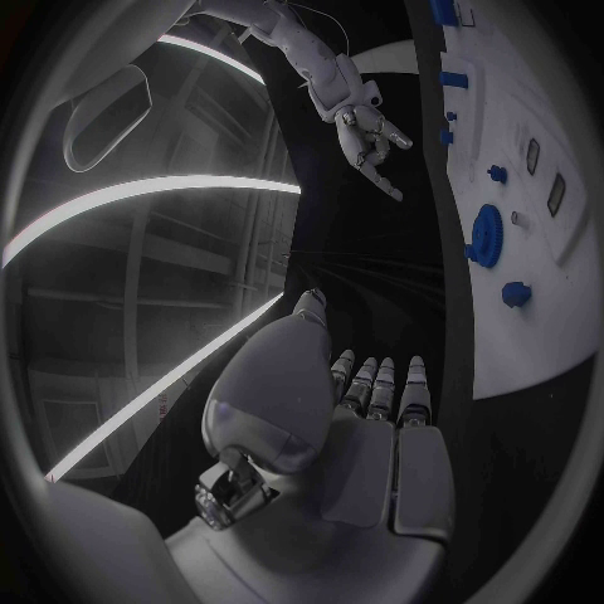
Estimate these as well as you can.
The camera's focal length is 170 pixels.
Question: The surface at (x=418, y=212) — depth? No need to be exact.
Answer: About 1.0 m from the camera.

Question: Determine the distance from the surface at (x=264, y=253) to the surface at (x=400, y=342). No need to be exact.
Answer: Best guess: 2.2 m.

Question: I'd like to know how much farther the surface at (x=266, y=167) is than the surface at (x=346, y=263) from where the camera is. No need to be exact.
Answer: My estimate is 1.1 m.

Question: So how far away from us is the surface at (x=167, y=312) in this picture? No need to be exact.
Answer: It's about 1.8 m away.

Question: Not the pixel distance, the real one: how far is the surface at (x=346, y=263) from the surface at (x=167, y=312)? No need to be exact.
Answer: Just about 2.1 m.

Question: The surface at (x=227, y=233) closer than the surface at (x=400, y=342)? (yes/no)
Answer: no

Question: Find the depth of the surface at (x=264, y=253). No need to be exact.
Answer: 2.6 m, roughly.

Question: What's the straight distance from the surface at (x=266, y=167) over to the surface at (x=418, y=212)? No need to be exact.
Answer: ~2.2 m

